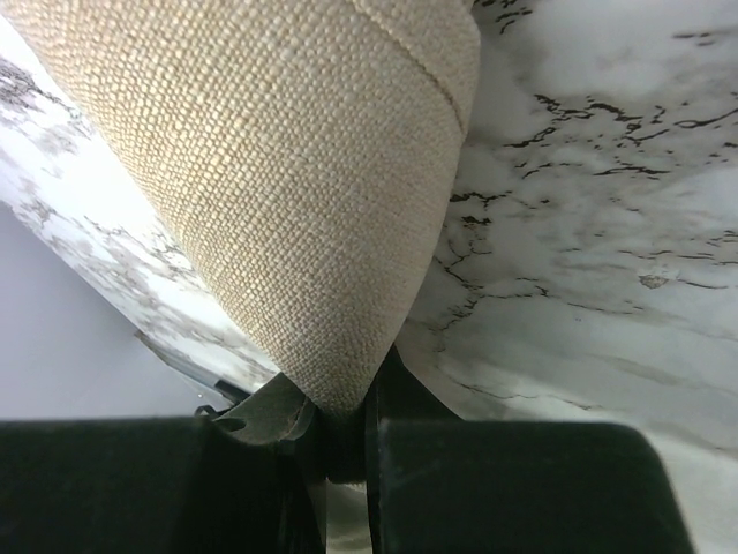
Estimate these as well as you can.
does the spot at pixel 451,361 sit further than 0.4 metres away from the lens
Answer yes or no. No.
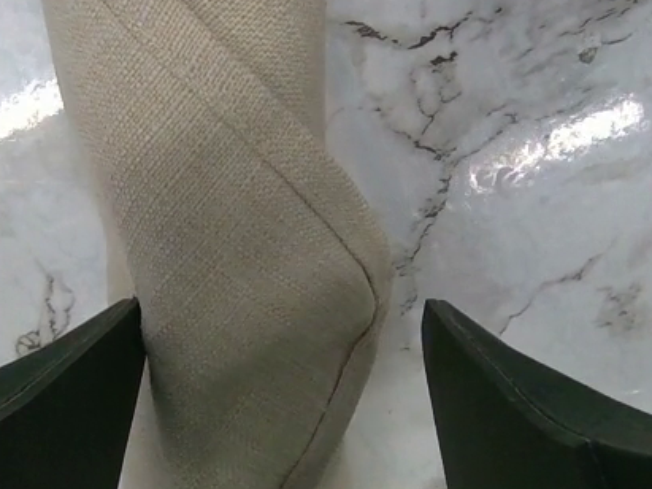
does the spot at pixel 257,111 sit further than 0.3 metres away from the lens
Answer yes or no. No.
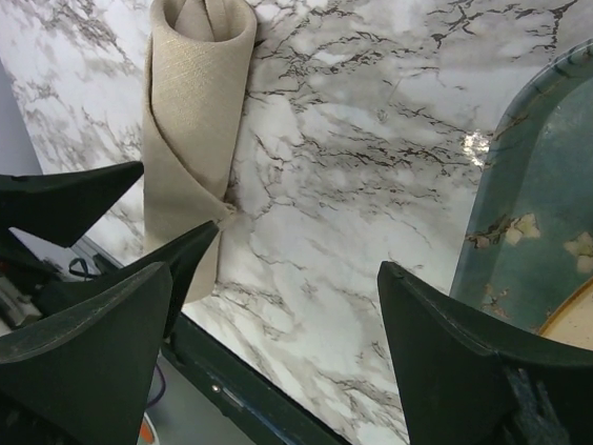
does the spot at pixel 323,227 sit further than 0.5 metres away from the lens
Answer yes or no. No.
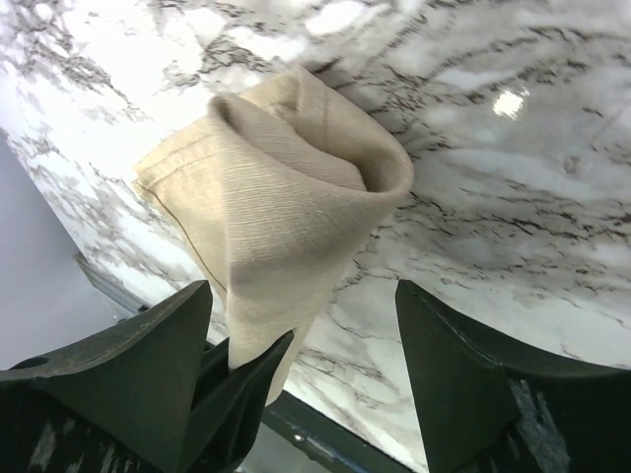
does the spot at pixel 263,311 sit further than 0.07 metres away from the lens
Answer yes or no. Yes.
